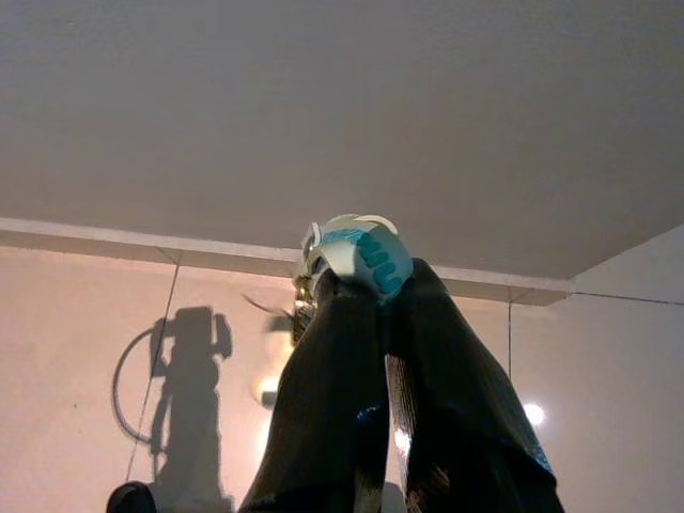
From where the picture was taken, the keys near column 357, row 254 is about 7.7cm away.
Measured in 3D, the distance from the keys near column 357, row 254 to the point at column 424, row 104 is 24.9cm.
When the point at column 434, row 223 and the point at column 39, row 493 are compared by distance to the camera, the closer is the point at column 434, row 223.
The point at column 261, row 400 lies at roughly 66.3cm from the camera.
The point at column 470, row 297 is at a depth of 69.4cm.
Seen from the camera, the point at column 424, row 104 lies at a depth of 29.6cm.
The point at column 461, row 198 is at a depth of 41.6cm.
The camera is separated from the point at column 195, row 29 by 25.9cm.
